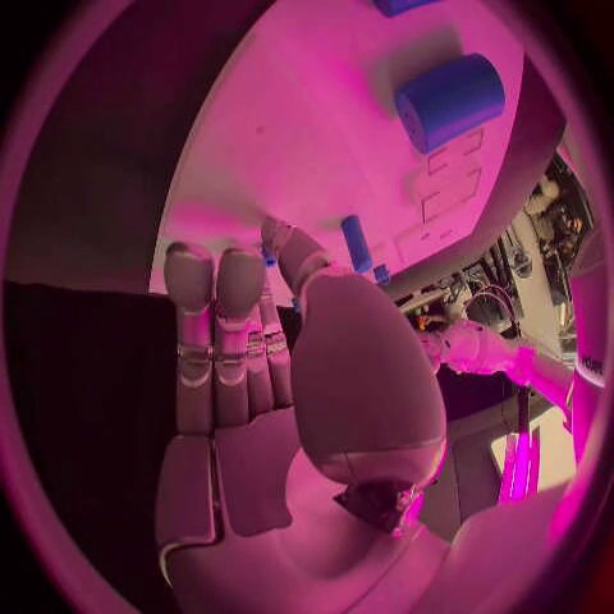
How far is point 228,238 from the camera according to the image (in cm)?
12.8

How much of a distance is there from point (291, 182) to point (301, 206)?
0.074 feet

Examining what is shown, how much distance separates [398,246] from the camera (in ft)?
0.721

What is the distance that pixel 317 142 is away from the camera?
0.083m

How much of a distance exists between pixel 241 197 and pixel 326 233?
3.45 inches

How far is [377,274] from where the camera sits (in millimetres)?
255

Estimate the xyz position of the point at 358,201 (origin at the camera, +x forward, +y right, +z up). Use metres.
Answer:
(0.133, 0.048, 0.071)

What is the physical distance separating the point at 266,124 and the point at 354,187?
0.256 ft

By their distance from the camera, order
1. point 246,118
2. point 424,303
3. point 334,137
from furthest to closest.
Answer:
point 424,303 > point 334,137 > point 246,118

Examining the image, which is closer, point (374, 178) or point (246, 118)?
point (246, 118)

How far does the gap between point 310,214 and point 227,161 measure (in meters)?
0.074

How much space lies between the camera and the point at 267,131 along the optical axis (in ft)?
0.229

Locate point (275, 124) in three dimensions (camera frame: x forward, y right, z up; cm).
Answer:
(6.8, -1.3, 7.3)

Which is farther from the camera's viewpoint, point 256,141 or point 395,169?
point 395,169

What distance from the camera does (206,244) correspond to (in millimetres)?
124

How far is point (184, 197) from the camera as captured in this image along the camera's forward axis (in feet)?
0.275

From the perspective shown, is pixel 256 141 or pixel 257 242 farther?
pixel 257 242

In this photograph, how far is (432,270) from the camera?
409 millimetres

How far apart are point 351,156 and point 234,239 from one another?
10.1cm

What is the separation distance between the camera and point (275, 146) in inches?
3.10

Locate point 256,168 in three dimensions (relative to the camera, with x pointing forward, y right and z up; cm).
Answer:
(8.7, -2.7, 6.4)

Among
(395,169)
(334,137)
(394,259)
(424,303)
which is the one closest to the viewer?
(334,137)
